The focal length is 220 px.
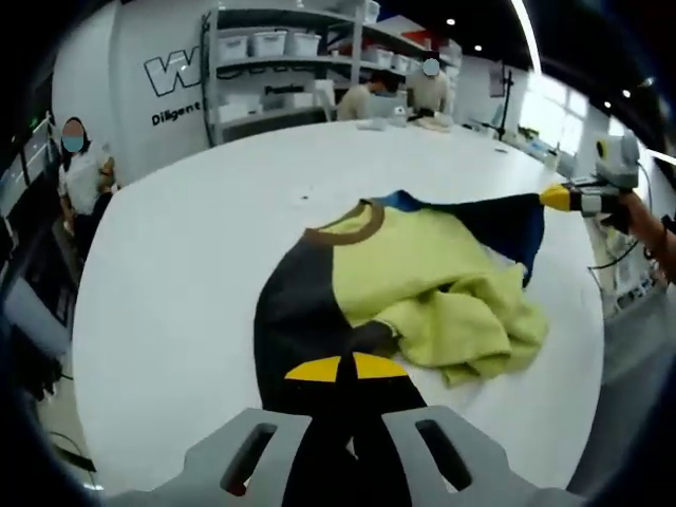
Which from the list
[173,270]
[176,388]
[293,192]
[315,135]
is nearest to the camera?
[176,388]

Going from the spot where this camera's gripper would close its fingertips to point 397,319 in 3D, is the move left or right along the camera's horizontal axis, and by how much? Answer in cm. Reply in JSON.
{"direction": "right", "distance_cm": 4.9}

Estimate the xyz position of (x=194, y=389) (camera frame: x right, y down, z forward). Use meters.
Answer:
(-0.133, 0.123, 0.142)

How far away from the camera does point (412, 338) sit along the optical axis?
0.177 meters

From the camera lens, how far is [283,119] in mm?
2169

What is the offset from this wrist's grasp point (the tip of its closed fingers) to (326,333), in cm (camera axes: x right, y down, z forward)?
(-1.1, 1.9, 6.3)

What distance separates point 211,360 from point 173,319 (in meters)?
0.075

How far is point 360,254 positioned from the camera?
0.270 m

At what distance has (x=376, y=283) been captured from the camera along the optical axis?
0.741 feet

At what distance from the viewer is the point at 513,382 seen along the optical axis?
14.9cm

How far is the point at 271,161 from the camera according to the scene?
0.527 metres

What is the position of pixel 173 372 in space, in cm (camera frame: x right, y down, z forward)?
(-16.3, 11.5, 14.8)

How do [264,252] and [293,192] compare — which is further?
[293,192]

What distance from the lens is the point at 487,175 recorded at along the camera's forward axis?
22.41 inches

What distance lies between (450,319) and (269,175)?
44.0 cm

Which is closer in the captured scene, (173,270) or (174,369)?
(174,369)

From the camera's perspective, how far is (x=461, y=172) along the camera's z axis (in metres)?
0.548

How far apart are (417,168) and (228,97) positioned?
6.290 feet

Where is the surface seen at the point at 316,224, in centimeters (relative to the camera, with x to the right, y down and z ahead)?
(-3.8, -4.2, 32.4)

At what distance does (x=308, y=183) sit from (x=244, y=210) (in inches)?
5.59

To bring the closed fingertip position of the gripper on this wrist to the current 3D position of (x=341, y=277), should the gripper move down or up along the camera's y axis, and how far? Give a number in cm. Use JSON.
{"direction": "up", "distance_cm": 2.5}

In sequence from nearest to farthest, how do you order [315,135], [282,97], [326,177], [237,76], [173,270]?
[173,270], [326,177], [315,135], [237,76], [282,97]

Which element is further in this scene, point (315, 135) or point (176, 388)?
point (315, 135)

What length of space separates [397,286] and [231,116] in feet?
6.427

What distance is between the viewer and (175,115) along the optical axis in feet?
4.683

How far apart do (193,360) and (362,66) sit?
2.847 meters

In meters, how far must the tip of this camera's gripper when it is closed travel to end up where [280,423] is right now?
0.074
